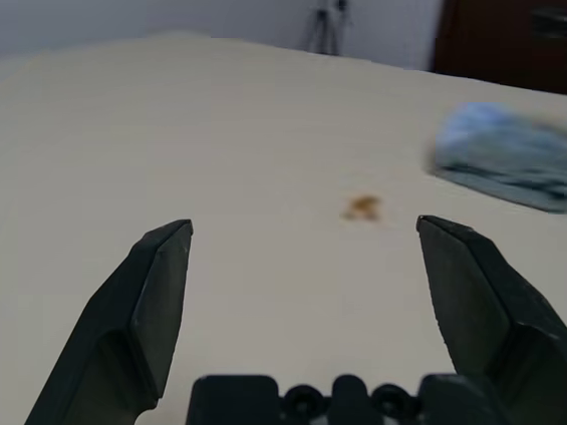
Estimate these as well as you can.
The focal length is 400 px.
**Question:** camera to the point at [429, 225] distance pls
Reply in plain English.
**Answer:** The distance from the camera to the point at [429, 225] is 12 cm.

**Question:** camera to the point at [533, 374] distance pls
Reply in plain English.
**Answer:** The distance from the camera to the point at [533, 374] is 8 cm.

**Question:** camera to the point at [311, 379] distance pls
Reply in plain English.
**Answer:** The distance from the camera to the point at [311, 379] is 21 cm.

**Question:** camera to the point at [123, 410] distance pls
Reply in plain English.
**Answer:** The distance from the camera to the point at [123, 410] is 8 cm.

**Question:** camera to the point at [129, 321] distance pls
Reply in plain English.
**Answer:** The distance from the camera to the point at [129, 321] is 8 cm.

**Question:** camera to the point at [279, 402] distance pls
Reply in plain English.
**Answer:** The distance from the camera to the point at [279, 402] is 6 cm.

